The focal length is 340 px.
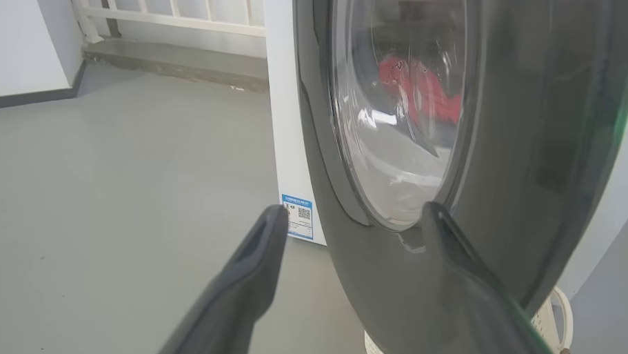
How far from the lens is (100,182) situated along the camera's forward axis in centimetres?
97.7

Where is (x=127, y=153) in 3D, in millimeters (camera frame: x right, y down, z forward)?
(-564, -73, 1096)

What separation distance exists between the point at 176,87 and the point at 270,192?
2.819 ft

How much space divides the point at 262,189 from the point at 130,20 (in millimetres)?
1126

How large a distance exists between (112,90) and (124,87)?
0.045 meters

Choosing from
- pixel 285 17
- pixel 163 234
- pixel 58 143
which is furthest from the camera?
pixel 58 143

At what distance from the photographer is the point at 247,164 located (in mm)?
1010

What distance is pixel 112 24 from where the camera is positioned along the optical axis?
1587 millimetres

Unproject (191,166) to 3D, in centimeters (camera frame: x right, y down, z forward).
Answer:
(-34.4, -3.1, 101.3)

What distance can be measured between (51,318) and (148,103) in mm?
932

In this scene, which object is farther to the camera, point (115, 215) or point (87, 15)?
point (87, 15)

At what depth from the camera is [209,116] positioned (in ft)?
4.169

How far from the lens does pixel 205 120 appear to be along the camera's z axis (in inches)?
49.35

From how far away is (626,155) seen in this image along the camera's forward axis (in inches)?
15.26

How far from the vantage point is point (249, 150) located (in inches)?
42.01

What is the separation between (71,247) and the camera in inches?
31.12

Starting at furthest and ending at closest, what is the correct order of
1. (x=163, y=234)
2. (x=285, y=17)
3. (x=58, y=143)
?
1. (x=58, y=143)
2. (x=163, y=234)
3. (x=285, y=17)

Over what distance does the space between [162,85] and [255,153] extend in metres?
0.735

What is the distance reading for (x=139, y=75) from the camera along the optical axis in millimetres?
1613

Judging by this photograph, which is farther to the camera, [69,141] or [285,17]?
[69,141]

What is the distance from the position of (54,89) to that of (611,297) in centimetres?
191.7

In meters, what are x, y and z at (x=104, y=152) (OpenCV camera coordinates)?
(-0.643, -0.078, 1.111)
